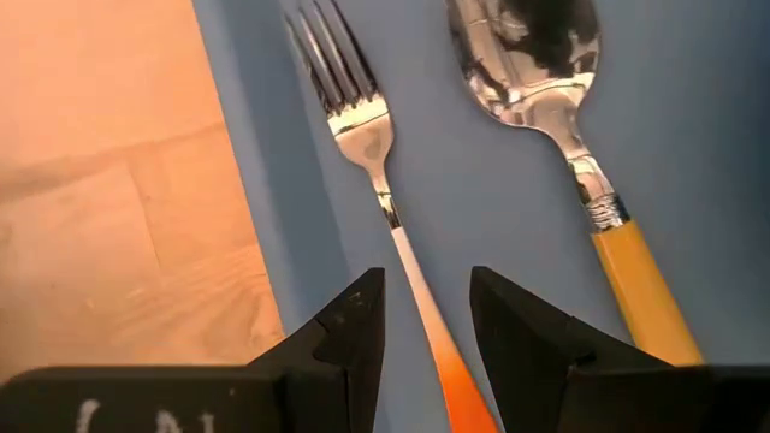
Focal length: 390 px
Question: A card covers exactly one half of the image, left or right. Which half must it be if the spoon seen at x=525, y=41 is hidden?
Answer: right

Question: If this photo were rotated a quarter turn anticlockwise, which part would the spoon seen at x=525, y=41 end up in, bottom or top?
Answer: top

